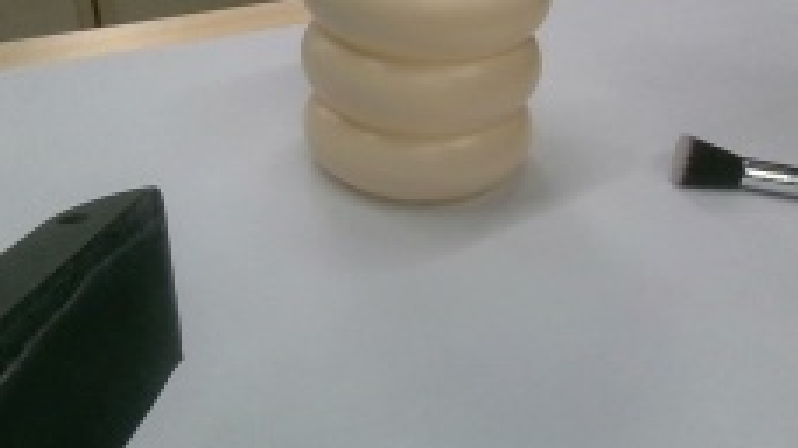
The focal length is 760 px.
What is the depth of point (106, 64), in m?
0.413
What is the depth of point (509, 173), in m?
0.329
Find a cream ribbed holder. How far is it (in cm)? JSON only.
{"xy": [418, 36], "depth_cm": 27.7}
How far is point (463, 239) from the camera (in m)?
0.302
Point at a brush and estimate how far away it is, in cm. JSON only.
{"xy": [708, 166], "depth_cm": 34.6}
